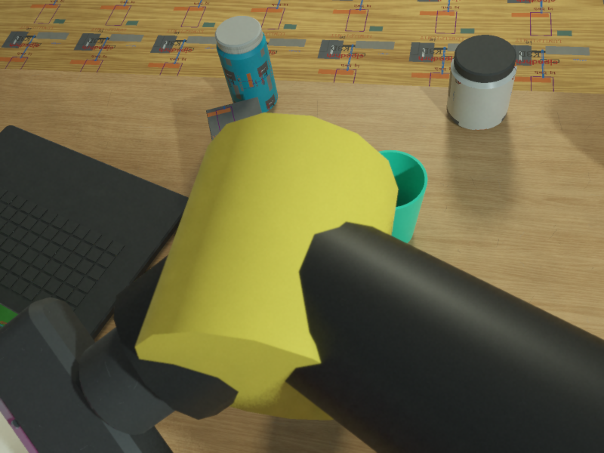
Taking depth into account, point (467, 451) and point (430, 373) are 3cm apart.
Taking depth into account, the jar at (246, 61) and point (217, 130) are 10cm apart.
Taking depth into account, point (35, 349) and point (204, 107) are 63cm apart.
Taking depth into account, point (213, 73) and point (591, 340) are 176cm apart.
